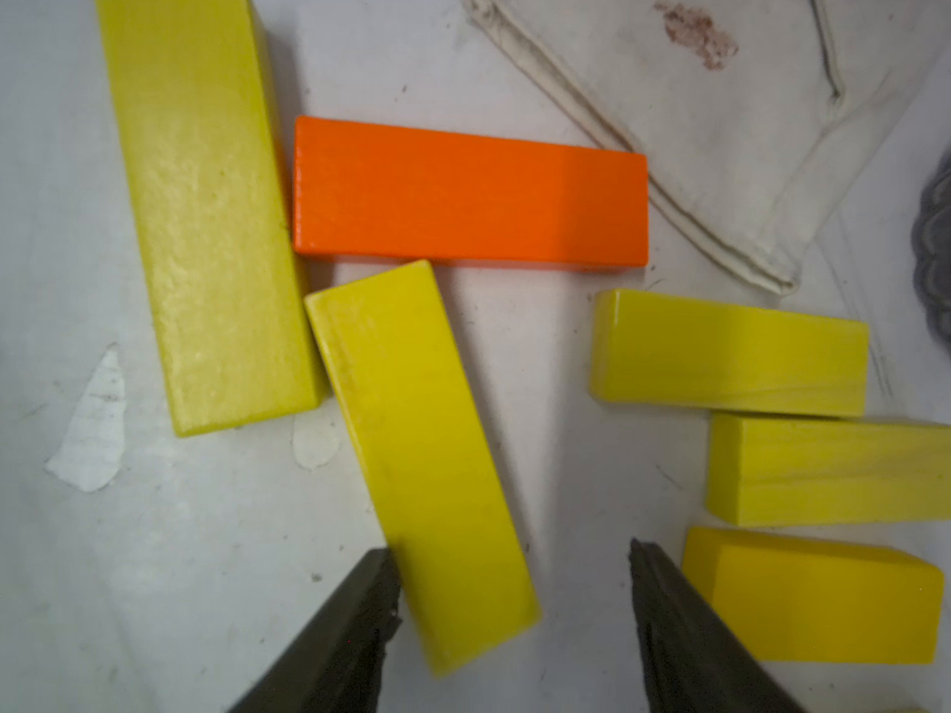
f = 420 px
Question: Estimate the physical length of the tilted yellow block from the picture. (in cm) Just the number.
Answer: 8.7

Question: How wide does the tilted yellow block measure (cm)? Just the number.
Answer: 2.9

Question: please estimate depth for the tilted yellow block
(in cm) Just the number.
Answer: 9.8

